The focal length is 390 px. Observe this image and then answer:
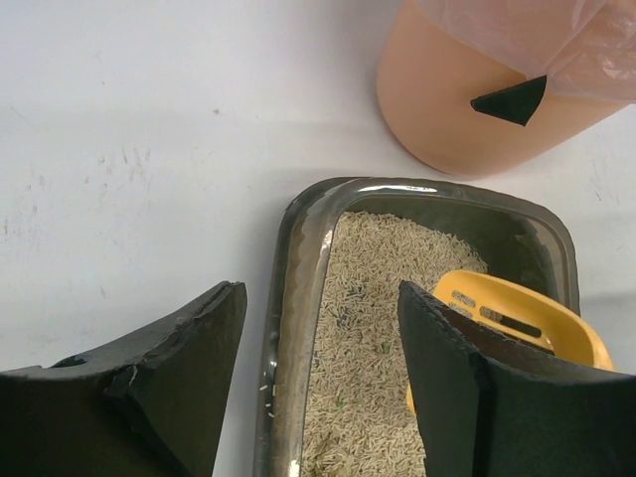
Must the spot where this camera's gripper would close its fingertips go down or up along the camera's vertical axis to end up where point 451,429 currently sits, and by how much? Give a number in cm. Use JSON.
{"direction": "down", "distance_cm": 2.4}

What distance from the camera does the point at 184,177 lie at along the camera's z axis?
366 millimetres

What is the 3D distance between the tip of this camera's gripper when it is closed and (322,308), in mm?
202

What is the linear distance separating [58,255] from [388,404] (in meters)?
0.31

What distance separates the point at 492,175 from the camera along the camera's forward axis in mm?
450

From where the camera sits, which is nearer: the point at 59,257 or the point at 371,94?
the point at 59,257

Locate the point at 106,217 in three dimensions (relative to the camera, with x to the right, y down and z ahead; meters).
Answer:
(-0.187, -0.022, 0.341)

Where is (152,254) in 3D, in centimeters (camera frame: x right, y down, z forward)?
(-14.6, 1.1, 34.2)

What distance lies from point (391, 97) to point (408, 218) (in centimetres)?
12.5

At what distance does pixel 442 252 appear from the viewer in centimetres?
39.7

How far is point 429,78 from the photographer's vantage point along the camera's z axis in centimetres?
32.1

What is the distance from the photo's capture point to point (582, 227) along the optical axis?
1.522 ft

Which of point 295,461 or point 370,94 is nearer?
point 295,461

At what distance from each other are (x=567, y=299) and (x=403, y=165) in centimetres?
20.4

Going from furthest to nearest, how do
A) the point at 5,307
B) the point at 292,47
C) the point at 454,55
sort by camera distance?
the point at 292,47
the point at 5,307
the point at 454,55

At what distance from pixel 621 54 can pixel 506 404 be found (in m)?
0.26

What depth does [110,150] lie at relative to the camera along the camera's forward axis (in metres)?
0.36

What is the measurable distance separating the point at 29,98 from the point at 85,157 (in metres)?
0.08

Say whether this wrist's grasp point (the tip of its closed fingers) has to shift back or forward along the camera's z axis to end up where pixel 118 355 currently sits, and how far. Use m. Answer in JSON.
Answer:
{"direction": "back", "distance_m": 0.072}

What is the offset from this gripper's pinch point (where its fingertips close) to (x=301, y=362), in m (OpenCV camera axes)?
(-0.011, 0.062, 0.110)

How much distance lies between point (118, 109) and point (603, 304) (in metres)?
0.56

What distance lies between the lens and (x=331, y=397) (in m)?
0.34

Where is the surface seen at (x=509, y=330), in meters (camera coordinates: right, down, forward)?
(0.127, 0.059, 0.258)

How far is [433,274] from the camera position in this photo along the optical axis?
1.265 ft

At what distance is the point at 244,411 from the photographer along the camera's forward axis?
0.33 m

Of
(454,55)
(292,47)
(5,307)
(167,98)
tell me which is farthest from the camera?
(292,47)
